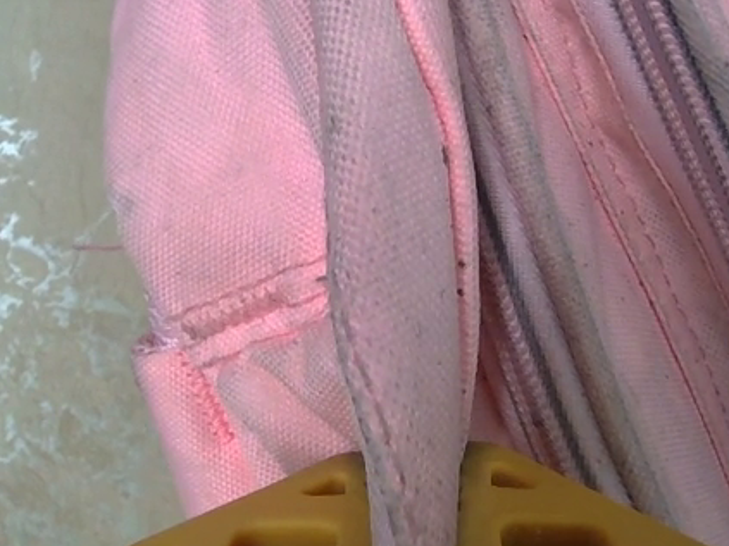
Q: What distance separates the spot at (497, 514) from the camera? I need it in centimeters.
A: 7.2 cm.
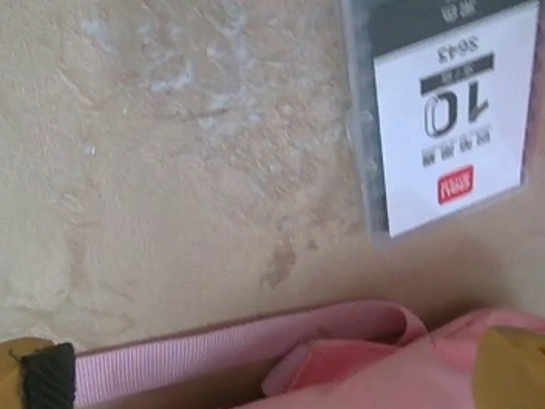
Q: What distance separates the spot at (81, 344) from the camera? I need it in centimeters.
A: 18.8 cm.
